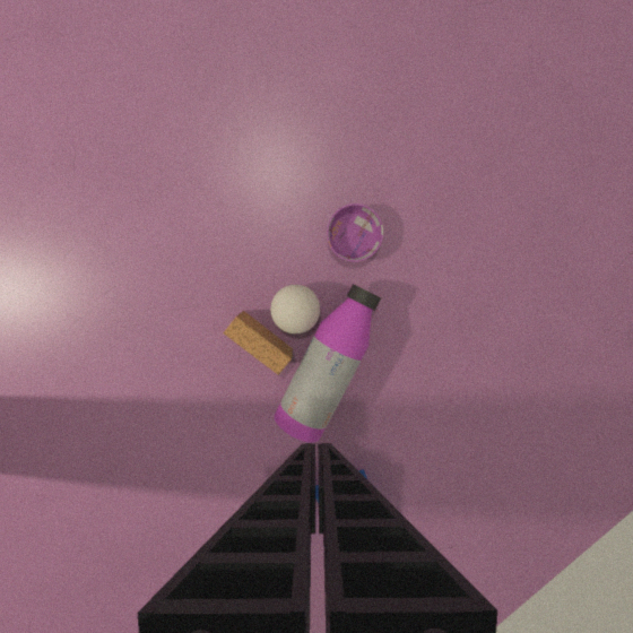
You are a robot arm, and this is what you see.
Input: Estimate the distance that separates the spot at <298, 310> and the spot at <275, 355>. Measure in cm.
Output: 5
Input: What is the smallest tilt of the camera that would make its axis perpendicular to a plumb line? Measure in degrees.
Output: 81
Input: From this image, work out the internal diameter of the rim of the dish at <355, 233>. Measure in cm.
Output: 5
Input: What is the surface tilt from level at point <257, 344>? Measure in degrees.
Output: 0
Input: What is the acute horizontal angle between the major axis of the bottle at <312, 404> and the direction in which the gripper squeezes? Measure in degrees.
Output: 63
